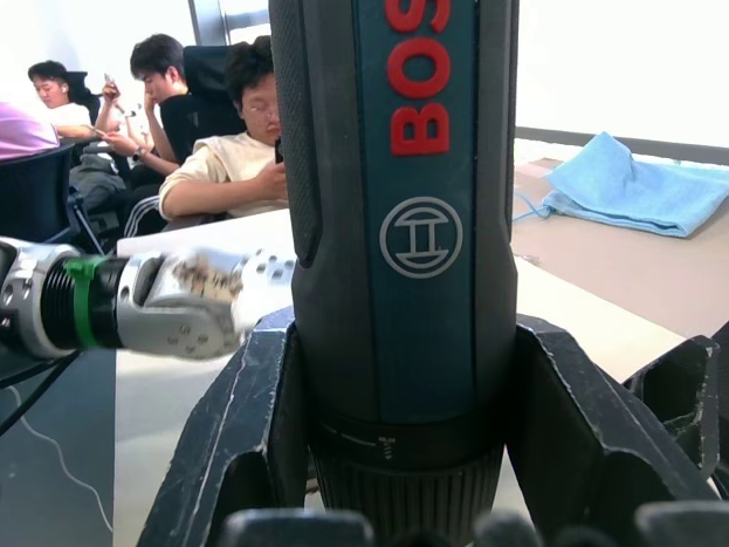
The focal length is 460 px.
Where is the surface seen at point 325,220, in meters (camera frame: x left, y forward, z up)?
(0.005, 0.064, 0.007)

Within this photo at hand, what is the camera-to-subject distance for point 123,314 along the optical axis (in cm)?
26.2

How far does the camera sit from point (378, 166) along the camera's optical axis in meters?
0.061

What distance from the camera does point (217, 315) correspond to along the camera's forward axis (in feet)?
0.889

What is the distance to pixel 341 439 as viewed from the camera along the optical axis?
2.98 inches

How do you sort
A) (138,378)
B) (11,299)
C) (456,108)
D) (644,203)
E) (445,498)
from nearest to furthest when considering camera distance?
1. (456,108)
2. (445,498)
3. (11,299)
4. (138,378)
5. (644,203)

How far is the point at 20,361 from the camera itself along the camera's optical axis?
0.903ft

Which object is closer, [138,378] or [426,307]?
[426,307]

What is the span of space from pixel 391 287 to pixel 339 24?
0.115 feet

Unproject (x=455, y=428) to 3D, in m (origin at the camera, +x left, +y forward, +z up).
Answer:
(-0.015, 0.073, -0.025)

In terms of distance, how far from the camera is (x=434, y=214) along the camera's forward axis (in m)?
0.062

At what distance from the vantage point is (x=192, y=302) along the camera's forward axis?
26.5cm

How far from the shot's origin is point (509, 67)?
0.200 feet

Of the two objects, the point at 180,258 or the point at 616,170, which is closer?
the point at 180,258

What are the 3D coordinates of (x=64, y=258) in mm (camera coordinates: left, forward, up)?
(179, 275, 9)

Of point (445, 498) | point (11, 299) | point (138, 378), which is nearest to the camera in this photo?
point (445, 498)

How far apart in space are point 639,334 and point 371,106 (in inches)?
13.03

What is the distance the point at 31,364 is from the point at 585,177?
2.014 feet

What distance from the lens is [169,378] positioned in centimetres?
32.5

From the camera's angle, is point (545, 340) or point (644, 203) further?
point (644, 203)

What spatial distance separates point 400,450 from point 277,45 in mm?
64

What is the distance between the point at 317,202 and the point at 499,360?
3.7cm

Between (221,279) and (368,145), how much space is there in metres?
0.226
